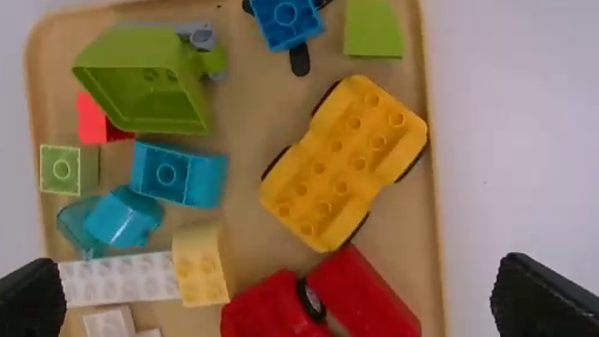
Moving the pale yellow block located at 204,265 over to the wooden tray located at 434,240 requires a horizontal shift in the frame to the right.
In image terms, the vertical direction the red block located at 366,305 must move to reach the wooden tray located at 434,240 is up.
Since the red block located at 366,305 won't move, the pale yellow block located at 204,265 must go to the right in the image to meet it.
